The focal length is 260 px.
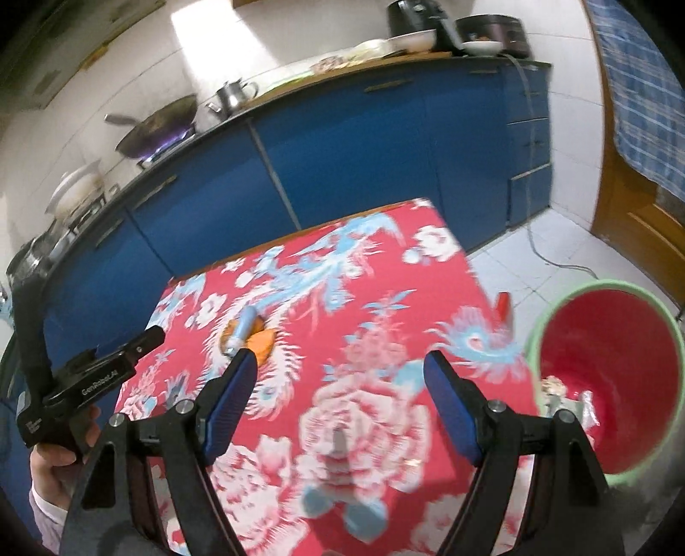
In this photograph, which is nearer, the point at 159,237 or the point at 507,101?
the point at 159,237

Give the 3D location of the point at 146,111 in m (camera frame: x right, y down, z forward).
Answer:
(-0.795, -0.703, 0.669)

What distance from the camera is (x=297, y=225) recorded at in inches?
27.48

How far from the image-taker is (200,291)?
1.424ft

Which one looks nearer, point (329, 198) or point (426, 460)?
point (426, 460)

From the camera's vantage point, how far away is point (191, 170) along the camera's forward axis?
509 mm

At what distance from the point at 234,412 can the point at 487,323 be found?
220mm

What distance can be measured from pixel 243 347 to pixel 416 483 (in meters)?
0.223

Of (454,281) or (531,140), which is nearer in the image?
(454,281)

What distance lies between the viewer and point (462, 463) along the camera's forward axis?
0.141m

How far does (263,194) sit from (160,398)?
1.684 feet

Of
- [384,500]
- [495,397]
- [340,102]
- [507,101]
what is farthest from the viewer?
[507,101]

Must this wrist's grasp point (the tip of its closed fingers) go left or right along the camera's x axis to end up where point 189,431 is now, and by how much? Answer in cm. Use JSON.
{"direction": "left", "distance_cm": 4.8}

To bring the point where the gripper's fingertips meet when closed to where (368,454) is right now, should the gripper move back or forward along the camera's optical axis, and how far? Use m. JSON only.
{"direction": "forward", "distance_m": 0.041}

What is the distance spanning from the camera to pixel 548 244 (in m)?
0.905

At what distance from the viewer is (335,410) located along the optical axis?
20.8 cm

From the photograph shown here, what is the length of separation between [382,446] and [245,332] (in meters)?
0.189

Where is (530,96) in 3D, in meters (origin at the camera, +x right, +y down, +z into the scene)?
(0.764, -0.755, 0.644)

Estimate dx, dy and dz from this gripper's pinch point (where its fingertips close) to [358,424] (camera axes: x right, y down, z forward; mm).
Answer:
(13, 78, 63)

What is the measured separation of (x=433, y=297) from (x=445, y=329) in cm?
4.2

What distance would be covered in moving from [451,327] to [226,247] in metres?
0.610

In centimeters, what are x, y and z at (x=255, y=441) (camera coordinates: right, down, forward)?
(-8.0, 14.8, 20.5)

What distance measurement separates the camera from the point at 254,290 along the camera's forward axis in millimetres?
375

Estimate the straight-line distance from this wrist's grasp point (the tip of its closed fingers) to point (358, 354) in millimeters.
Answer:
119

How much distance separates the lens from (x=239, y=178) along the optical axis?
568 mm

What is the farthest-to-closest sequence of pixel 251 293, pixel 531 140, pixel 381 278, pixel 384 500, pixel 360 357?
pixel 531 140
pixel 251 293
pixel 381 278
pixel 360 357
pixel 384 500

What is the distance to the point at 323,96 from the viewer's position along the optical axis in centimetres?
51.2
